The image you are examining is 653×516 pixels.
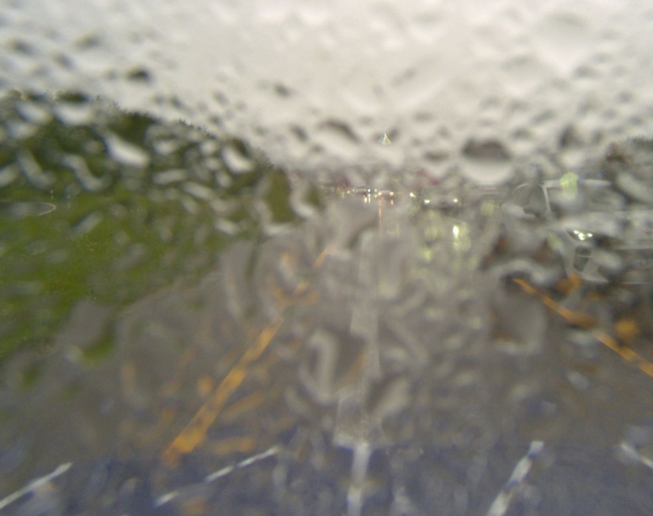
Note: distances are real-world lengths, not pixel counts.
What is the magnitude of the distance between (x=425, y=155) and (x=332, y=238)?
58896mm

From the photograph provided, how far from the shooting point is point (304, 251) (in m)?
13.5

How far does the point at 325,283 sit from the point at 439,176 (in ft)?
219

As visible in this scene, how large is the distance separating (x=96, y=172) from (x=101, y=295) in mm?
61367

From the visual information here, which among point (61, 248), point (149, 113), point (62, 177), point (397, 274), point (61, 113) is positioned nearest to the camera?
point (397, 274)

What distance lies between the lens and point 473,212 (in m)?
25.1

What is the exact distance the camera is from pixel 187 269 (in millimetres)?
10739

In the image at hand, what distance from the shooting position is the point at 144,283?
29.2 feet

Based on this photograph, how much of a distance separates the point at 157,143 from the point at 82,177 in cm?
1439

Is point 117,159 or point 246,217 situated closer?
point 246,217

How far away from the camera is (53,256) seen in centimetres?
1340

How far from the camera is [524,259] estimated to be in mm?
8142

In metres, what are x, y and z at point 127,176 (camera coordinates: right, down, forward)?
(-25.07, -10.56, 65.81)

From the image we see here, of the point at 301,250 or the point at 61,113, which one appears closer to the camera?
the point at 301,250

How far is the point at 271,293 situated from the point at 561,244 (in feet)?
14.8

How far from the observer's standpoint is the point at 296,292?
27.6ft

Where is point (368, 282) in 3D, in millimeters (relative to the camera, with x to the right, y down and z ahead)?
(776, 403, 8951)

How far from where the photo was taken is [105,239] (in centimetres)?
1679

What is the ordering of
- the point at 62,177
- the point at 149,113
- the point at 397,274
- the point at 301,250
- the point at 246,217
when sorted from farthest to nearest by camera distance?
the point at 149,113
the point at 62,177
the point at 246,217
the point at 301,250
the point at 397,274

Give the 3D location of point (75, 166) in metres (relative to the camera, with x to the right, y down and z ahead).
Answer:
(-28.01, -10.48, 58.45)

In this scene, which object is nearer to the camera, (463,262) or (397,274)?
(397,274)

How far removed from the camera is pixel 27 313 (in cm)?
715

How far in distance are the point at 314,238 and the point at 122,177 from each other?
55.4 metres
